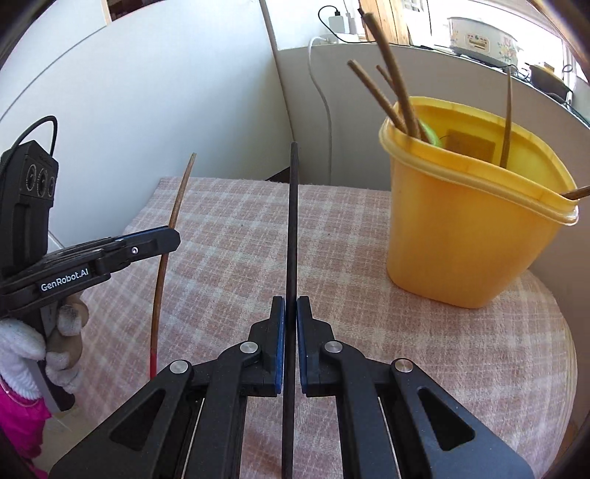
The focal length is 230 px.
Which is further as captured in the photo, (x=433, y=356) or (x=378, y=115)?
(x=378, y=115)

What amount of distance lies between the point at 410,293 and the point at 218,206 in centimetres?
26.6

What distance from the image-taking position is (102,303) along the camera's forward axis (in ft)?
0.769

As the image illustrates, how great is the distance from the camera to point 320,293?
199mm

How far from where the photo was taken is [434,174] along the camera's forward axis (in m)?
0.083

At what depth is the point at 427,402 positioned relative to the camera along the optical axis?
0.049 metres

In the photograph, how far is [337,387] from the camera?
2.51 inches

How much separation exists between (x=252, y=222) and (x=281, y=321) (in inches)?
7.77

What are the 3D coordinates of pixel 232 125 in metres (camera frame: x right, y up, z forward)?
(-0.123, 0.257, 0.431)

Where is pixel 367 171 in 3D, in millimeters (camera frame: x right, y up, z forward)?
(148, 141, 399)

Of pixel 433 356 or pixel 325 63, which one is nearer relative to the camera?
pixel 433 356

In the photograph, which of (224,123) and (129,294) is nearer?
(129,294)

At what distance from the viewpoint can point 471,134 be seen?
0.128 m

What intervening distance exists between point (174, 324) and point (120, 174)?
1.078ft

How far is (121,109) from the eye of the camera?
0.264m

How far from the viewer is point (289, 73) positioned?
15.17 inches

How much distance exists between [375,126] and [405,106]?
296 millimetres
